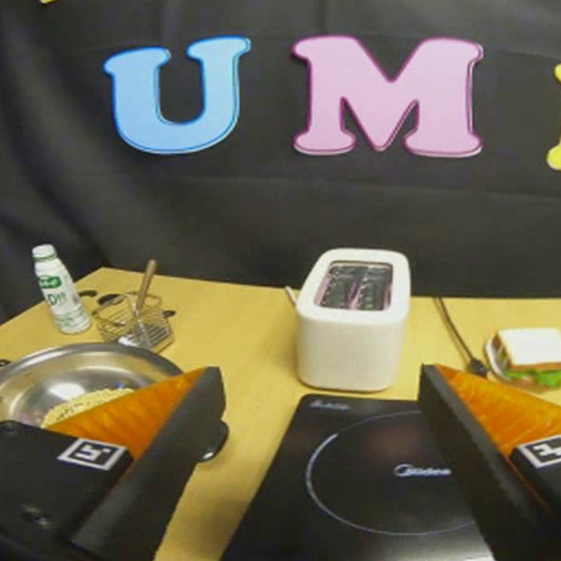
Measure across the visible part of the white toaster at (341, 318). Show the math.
Physical size ≈ 11.2 cm
Opposite edges: (300, 317), (407, 322)
Size in pixels = sqrt((407 - 300)^2 + (322 - 317)^2) = 107 px
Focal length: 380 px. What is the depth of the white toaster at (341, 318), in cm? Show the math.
Distance = focal length * physical size / size in pixels = 380 * 11.2 / 107 = 39.8 cm
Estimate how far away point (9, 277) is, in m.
0.762
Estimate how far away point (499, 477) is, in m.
0.064
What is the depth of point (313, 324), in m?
0.380
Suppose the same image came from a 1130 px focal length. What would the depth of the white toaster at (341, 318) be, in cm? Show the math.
Distance = focal length * physical size / size in pixels = 1130 * 11.2 / 107 = 118.3 cm
